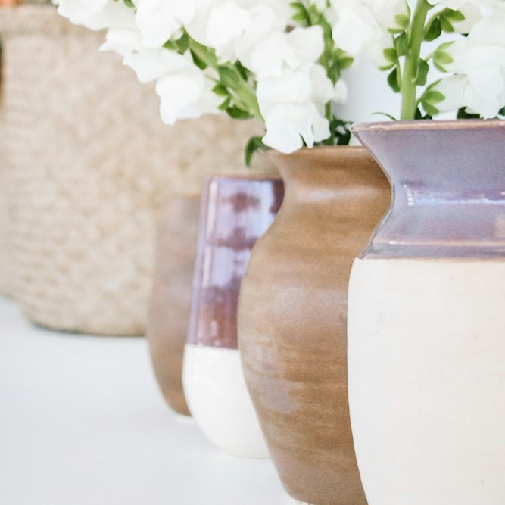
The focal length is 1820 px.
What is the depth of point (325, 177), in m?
0.919
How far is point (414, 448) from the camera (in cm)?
77.8
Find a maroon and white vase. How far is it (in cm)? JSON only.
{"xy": [217, 310], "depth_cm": 104.8}
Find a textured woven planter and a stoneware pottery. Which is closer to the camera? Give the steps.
Textured woven planter: at (91, 173), depth ≈ 145.2 cm
Stoneware pottery: at (310, 321), depth ≈ 89.5 cm
Compare the depths: 89.5 < 145.2
Answer: stoneware pottery
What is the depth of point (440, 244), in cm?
78.3
